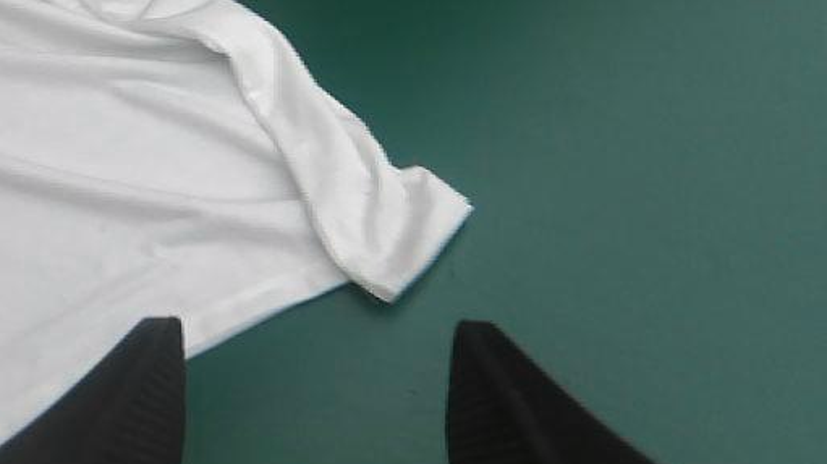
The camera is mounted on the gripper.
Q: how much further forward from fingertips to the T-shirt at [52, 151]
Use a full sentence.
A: The T-shirt at [52, 151] lies ahead of the gripper tips, along the gripper axis, by 33.4cm.
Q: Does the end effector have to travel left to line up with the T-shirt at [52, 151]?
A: yes
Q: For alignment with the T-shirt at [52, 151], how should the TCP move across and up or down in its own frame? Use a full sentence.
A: It's 15.0cm to the left and 8.3cm down in the gripper's frame.
